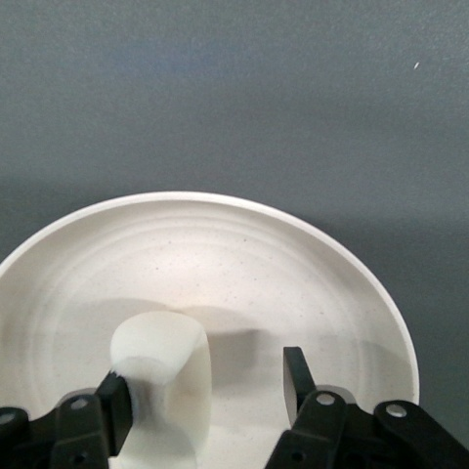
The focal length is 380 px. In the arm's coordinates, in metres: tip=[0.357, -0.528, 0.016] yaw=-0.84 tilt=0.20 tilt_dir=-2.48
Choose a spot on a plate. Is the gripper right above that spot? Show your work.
Plate: pixel (268, 282)
Going straight down, the gripper lands at: (213, 381)
Error right in the picture ~ 0.024 m
Error up in the picture ~ 0.039 m
Picture right, in the arm's axes = (cos(yaw), sin(yaw)) = (cos(-0.84), sin(-0.84)) = (0.667, -0.745)
Picture up, in the arm's axes = (-sin(yaw), cos(yaw)) = (0.745, 0.667)
Move = error right * picture right + error up * picture up = 0.024 * (0.667, -0.745) + 0.039 * (0.745, 0.667) = (0.045, 0.008) m
New position = tip + move = (0.357, -0.528) + (0.045, 0.008) = (0.402, -0.520) m
Length of the move = sqrt(0.045**2 + 0.008**2) = 0.046 m
Lined up (within 0.02 m)? 0.046 >= 0.02, so no
